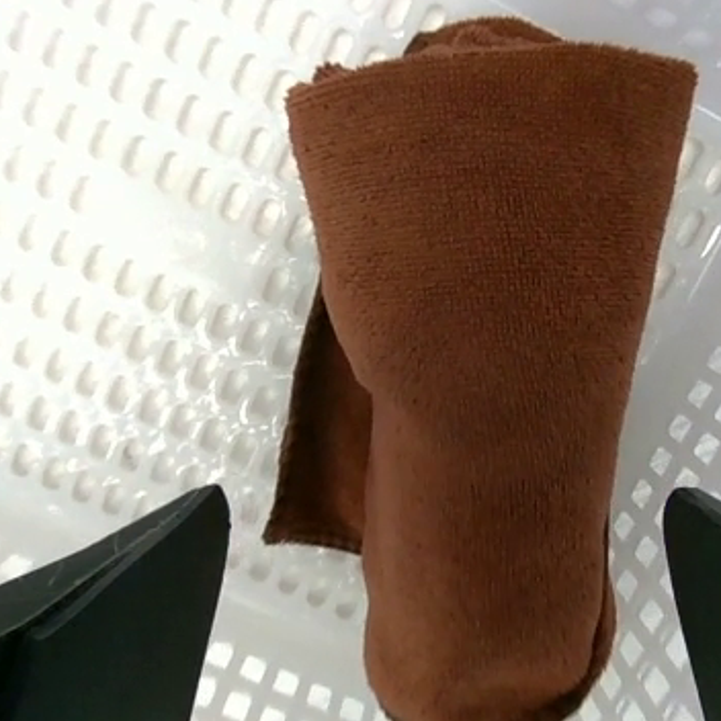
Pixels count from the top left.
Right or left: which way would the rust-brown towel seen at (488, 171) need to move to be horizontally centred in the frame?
left
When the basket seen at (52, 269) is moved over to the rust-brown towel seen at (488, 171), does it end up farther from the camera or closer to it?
closer
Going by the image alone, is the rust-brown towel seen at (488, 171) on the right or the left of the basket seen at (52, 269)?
right
